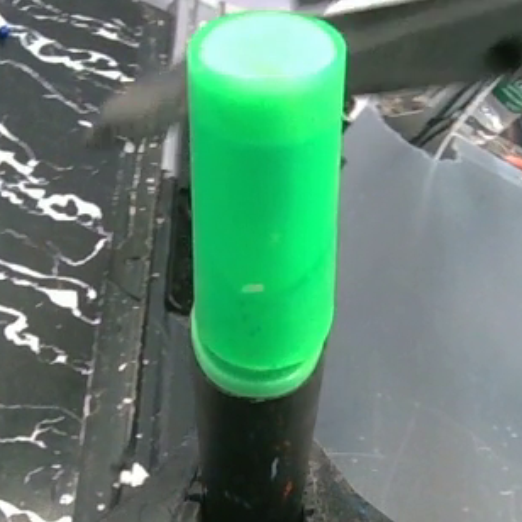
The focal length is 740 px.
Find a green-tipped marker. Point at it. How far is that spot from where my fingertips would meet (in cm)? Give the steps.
Where the fingertips would meet: at (251, 440), depth: about 14.9 cm
Green-tipped marker: at (263, 56), depth: about 6.3 cm
Ahead = object depth - fingertip depth = 6.3 - 14.9 = -8.6 cm
Right of the fingertips: about 0.2 cm
Down from the fingertips: about -4.3 cm
Distance = sqrt(ahead^2 + right^2 + down^2) = sqrt((-8.6)^2 + 0.2^2 + (-4.3)^2) = 9.6 cm
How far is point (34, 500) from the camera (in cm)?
40.5
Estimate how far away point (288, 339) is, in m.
0.078
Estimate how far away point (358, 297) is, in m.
0.638
